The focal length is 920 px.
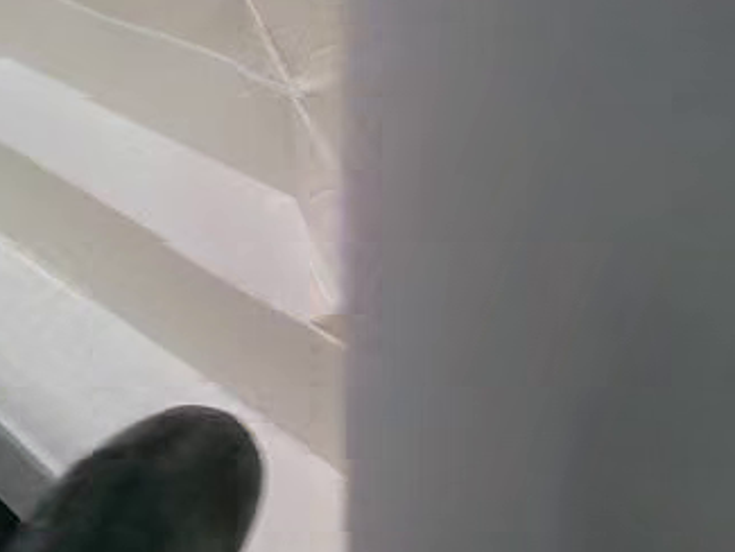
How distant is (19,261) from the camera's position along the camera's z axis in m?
0.182

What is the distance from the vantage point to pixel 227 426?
0.283 ft

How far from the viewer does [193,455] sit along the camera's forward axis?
0.078 meters

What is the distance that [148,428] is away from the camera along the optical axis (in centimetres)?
8.2

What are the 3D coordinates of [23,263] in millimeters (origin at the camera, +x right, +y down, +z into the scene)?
(-67, -2, 181)

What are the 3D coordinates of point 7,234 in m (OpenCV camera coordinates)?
(-0.074, -0.008, 0.190)

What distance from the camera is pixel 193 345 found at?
15.9 centimetres

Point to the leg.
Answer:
(677, 259)

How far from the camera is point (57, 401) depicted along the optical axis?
0.146m

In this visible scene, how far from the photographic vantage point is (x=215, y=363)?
0.511ft

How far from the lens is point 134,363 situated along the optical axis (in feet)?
0.509
